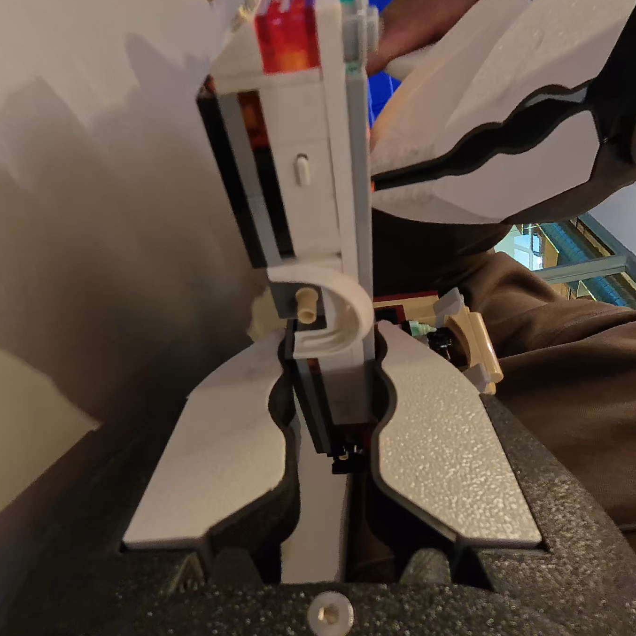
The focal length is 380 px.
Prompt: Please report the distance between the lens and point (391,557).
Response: 25.6 centimeters, roughly.

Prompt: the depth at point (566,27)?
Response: Around 10.9 centimeters.

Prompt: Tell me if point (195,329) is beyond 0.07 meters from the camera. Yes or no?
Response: yes

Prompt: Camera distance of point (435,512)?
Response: It's 6.2 centimeters away.

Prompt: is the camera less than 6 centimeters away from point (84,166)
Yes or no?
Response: no

